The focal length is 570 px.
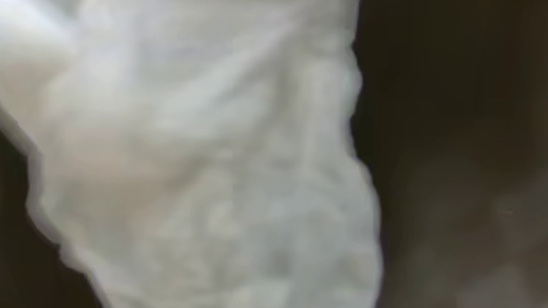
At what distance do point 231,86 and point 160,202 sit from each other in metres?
0.019

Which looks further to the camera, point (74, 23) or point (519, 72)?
point (519, 72)

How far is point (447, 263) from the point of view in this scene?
9.9cm

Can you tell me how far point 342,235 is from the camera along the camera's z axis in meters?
0.087

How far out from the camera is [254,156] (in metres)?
0.079

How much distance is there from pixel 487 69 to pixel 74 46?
2.47 inches

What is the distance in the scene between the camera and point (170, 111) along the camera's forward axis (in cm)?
7.6

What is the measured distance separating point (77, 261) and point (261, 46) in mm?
41

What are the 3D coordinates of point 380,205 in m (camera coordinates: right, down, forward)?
(0.017, 0.009, 0.094)

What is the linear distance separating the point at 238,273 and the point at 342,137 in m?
0.025

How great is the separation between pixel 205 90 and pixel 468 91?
0.142 ft

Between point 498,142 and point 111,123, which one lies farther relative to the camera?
point 498,142

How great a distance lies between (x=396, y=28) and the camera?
88 mm

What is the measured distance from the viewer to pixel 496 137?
9.6cm

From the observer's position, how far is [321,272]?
85 mm

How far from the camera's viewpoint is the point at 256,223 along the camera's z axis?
0.080m

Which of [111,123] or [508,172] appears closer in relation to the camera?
[111,123]

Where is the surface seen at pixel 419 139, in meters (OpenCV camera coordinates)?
(0.023, -0.002, 0.093)

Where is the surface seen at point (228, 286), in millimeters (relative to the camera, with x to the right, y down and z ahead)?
(-6, 19, 79)

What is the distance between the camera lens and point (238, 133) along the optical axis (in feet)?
0.257

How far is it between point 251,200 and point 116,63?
0.085 ft
